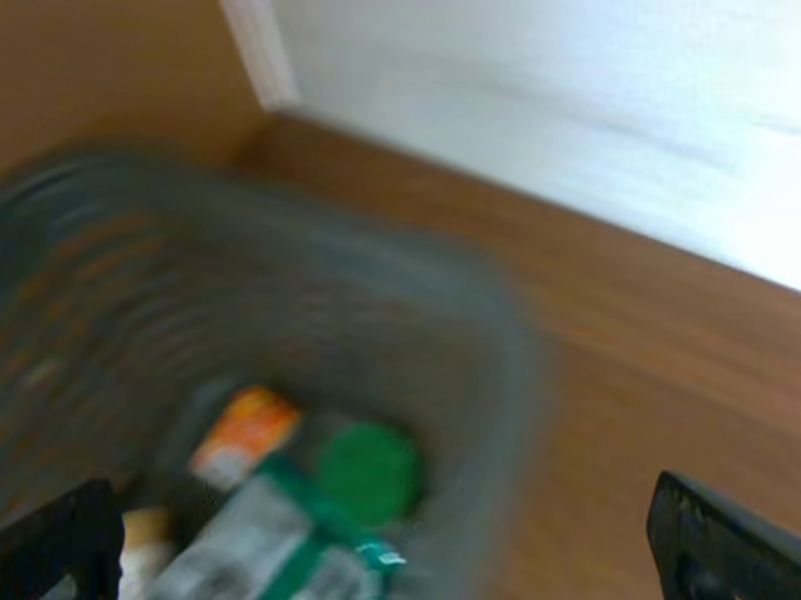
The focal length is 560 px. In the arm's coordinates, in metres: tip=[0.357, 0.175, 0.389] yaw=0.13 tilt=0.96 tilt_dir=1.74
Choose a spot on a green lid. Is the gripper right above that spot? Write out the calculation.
Green lid: at (371, 460)
Where the gripper would land: (411, 590)
Offset right in the image ≈ -0.025 m
Offset up in the image ≈ 0.079 m
Image right, in the arm's axes = (cos(yaw), sin(yaw)) = (cos(0.13), sin(0.13)) = (0.992, 0.130)
Image up, in the arm's axes = (-sin(yaw), cos(yaw)) = (-0.130, 0.992)
Move = offset right × image right + offset up × image up = -0.025 × (0.992, 0.130) + 0.079 × (-0.130, 0.992) = (-0.035, 0.075) m
New position = tip + move = (0.357, 0.175) + (-0.035, 0.075) = (0.322, 0.250) m
Distance to move = √((-0.035)² + 0.075²) = 0.083 m
Lined up (within 0.02 m)? 0.083 ≥ 0.02, so no
